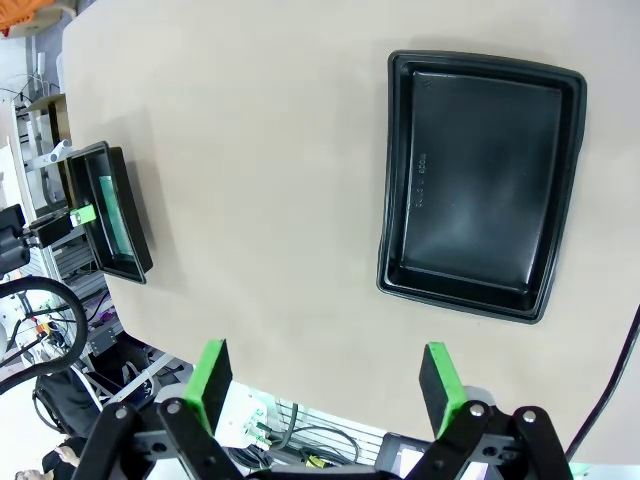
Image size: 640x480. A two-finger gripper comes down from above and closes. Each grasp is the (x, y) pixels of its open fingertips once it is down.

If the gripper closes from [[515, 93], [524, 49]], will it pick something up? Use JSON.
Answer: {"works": true}

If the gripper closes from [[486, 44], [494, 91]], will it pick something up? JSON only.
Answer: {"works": true}

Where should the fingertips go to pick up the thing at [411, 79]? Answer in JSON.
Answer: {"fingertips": [[537, 196], [574, 204]]}

